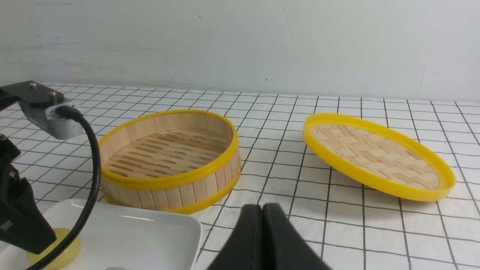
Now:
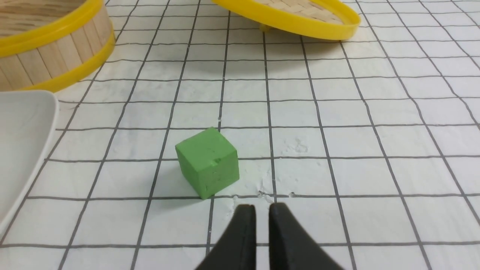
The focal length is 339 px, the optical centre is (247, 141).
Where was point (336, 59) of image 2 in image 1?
[430, 214]
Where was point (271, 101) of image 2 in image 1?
[367, 250]
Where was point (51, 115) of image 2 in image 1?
[196, 238]
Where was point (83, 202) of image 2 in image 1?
out of view
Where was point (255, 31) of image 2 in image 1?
hidden
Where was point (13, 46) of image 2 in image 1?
[178, 182]
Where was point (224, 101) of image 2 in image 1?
[325, 243]
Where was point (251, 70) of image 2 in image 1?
[350, 214]
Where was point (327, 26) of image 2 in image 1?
[422, 192]
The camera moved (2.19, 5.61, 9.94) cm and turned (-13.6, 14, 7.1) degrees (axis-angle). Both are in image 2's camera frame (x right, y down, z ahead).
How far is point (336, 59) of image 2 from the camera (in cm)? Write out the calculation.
Match in image 1: (430, 214)
Lens distortion: small
Without the rotation = (430, 214) rotated by (13.6, -14, -7.1) degrees = (334, 114)
Parallax in y = 114 - 59 = 55 px
Pixels from centre = 114 - 141 = -27 px
Depth = (focal length × move down - pixels from centre × move ahead) / parallax = (339 × 5.61 - (-27) × 9.94) / 55 = (1901.79 - (-268.38)) / 55 = 2170.17 / 55 = 39.5 cm
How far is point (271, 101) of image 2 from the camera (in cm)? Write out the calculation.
Match in image 1: (367, 250)
Lens distortion: small
Without the rotation = (367, 250) rotated by (13.6, -14, -7.1) degrees = (283, 153)
Parallax in y = 153 - 101 = 52 px
Pixels from centre = 153 - 141 = 12 px
Depth = (focal length × move down - pixels from centre × move ahead) / parallax = (339 × 5.61 - 12 × 9.94) / 52 = (1901.79 - 119.28) / 52 = 1782.51 / 52 = 34.3 cm
